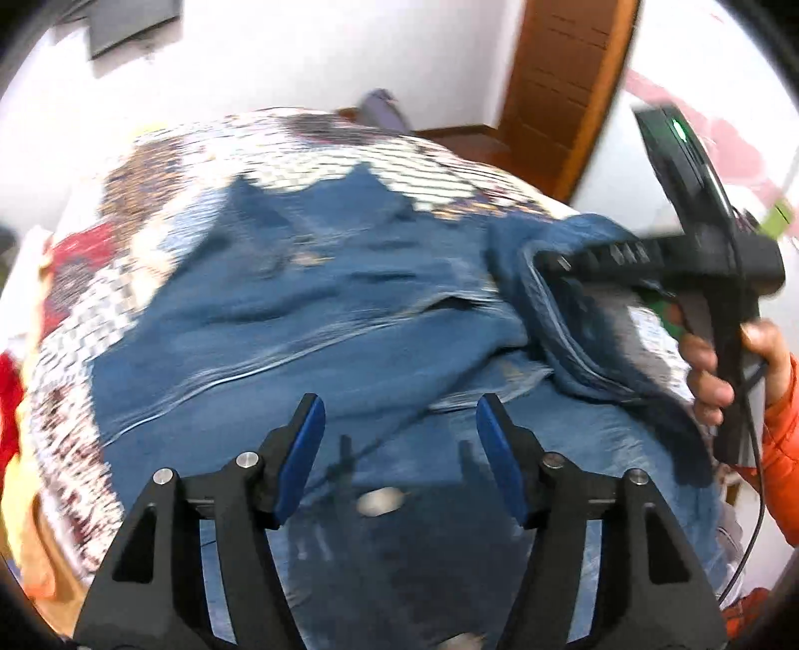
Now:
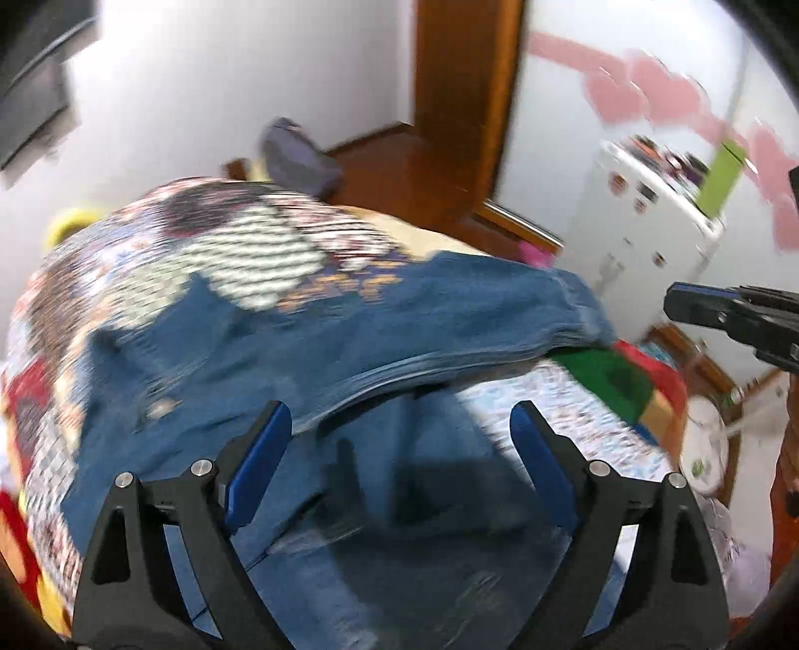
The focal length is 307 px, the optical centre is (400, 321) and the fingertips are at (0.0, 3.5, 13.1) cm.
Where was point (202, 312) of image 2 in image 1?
[366, 192]
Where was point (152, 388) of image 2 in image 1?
[301, 238]
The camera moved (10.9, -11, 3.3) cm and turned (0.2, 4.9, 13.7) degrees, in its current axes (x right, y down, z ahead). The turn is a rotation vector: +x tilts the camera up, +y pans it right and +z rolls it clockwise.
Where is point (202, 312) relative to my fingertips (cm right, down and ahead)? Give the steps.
Same point in image 1: (366, 192)
Lens distortion: too large to triangulate
Depth by eye ≈ 26.1 cm
Right of the camera ≈ -19.8 cm
Down from the camera ≈ -0.8 cm
From the fingertips = (right, down, depth) - fingertips = (-19.8, -0.8, 26.1) - (0.0, 3.5, 13.1) = (-19.8, -4.3, 13.0) cm
Between the fingers? no
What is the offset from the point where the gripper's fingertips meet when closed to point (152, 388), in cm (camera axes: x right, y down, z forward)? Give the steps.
Same point in image 1: (301, 238)
Lens distortion: too large to triangulate
Depth by eye ≈ 21.3 cm
Right of the camera ≈ -23.4 cm
Down from the camera ≈ 6.4 cm
From the fingertips = (right, down, depth) - fingertips = (-23.4, 6.4, 21.3) - (0.0, 3.5, 13.1) = (-23.4, 2.9, 8.2) cm
Between the fingers? no
